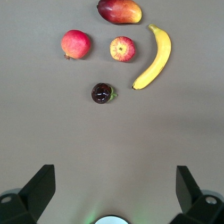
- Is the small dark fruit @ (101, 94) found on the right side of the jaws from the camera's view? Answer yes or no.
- No.
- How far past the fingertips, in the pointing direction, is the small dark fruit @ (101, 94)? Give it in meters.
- About 0.433 meters.
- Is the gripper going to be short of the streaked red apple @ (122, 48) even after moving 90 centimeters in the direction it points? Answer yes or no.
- No.
